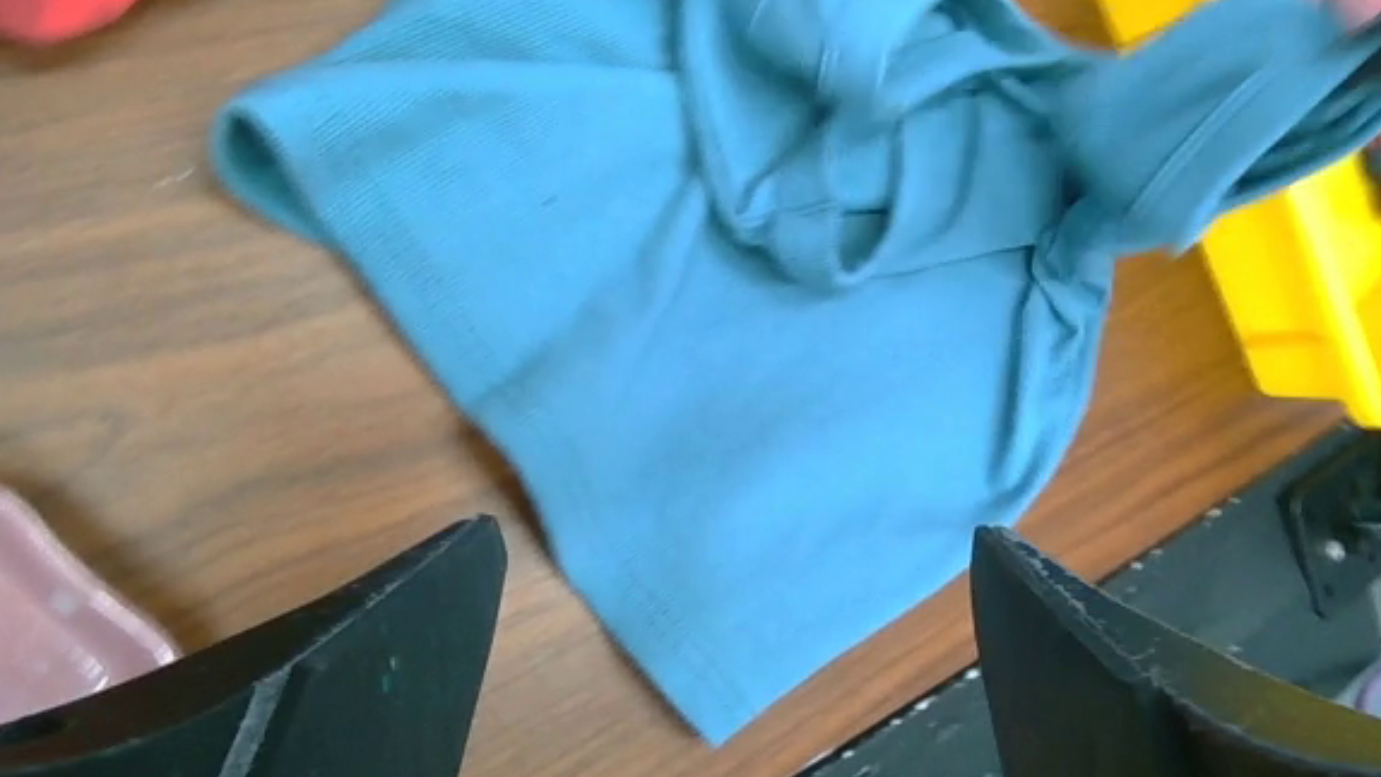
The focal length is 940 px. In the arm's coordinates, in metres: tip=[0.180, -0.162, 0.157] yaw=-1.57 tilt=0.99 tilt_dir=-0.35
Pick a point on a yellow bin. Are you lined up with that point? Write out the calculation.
Yellow bin: pixel (1317, 311)
Where the gripper would land if lowered vertically: (532, 494)
Gap right in the picture ≈ 0.317 m
Gap up in the picture ≈ 0.072 m
Picture right, in the arm's axes = (cos(yaw), sin(yaw)) = (cos(-1.57), sin(-1.57)) = (0.001, -1.000)
Picture up, in the arm's axes = (-sin(yaw), cos(yaw)) = (1.000, 0.001)
Move = gap right * picture right + gap up * picture up = 0.317 * (0.001, -1.000) + 0.072 * (1.000, 0.001) = (0.072, -0.317) m
Target = tip + move = (0.180, -0.162) + (0.072, -0.317) = (0.252, -0.479) m
Length of the move = sqrt(0.072^2 + (-0.317)^2) = 0.325 m
Lined up (within 0.02 m)? 0.325 >= 0.02, so no
